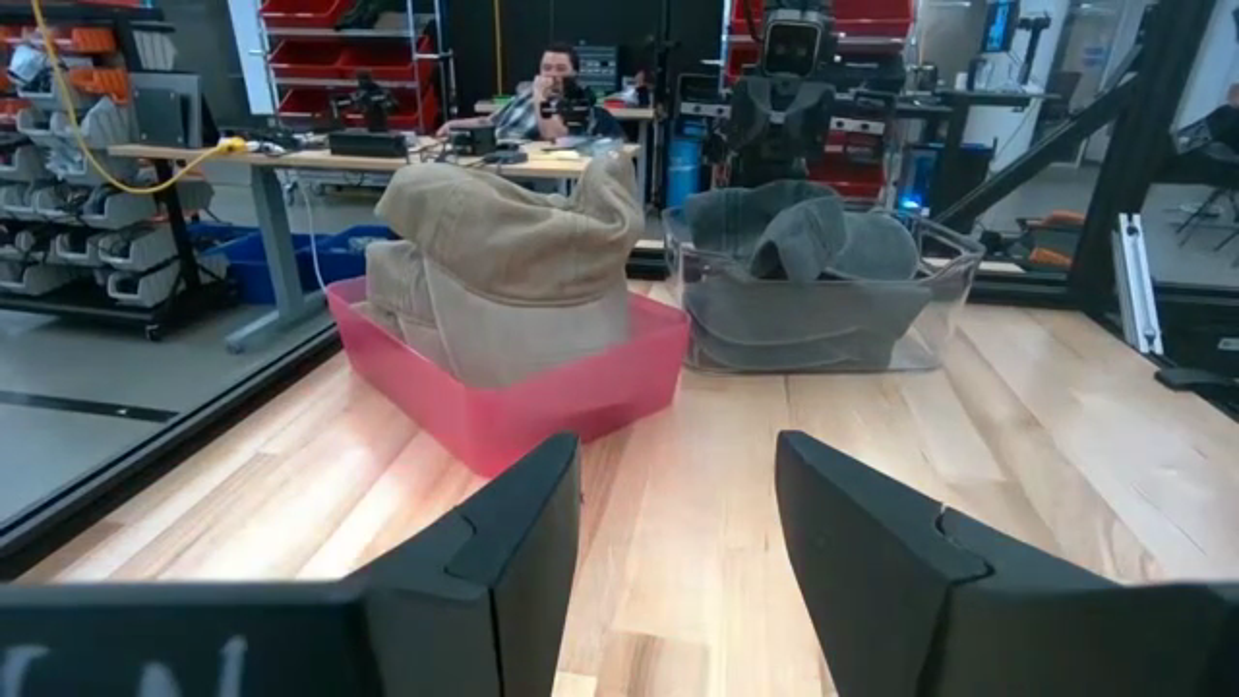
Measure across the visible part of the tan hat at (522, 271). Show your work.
True size ≈ 20.0 cm
Edges: (367, 279), (624, 266)
Size in the image = √((624 - 367)² + (279 - 266)²) = 257 px
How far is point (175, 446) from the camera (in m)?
0.404
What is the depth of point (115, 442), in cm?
193.6
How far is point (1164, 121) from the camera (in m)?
0.591
